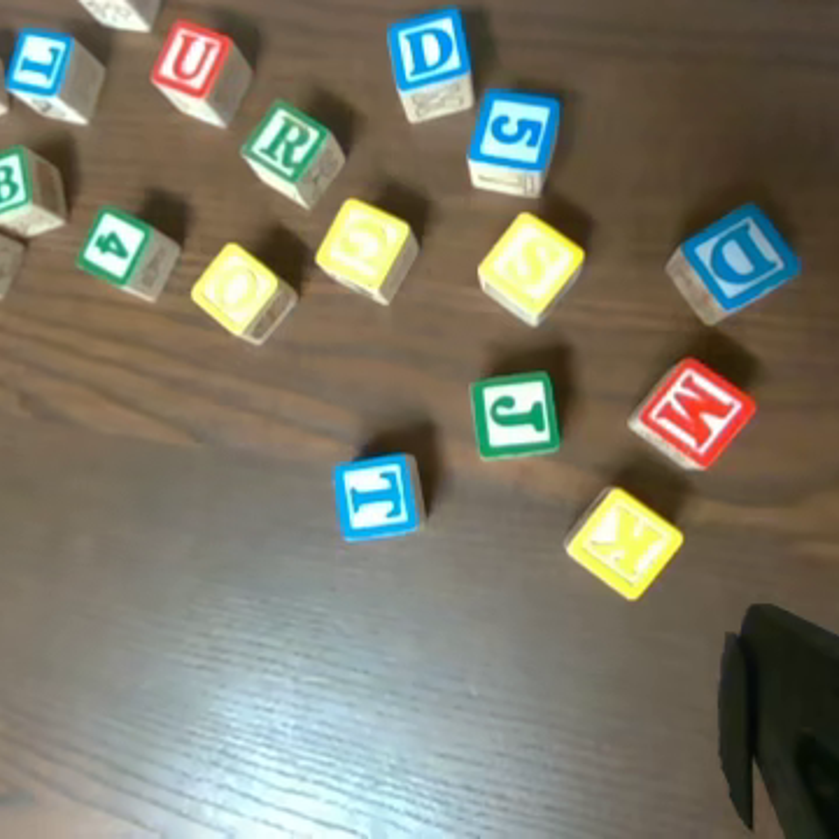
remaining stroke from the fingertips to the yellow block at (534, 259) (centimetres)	21.7
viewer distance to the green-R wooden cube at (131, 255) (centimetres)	33.3
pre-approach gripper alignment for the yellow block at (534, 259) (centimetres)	7.9 right, 0.5 up
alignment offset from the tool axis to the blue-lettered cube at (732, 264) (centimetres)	14.7 right, 0.8 up
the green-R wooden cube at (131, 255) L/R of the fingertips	left
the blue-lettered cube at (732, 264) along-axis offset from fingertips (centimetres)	19.9
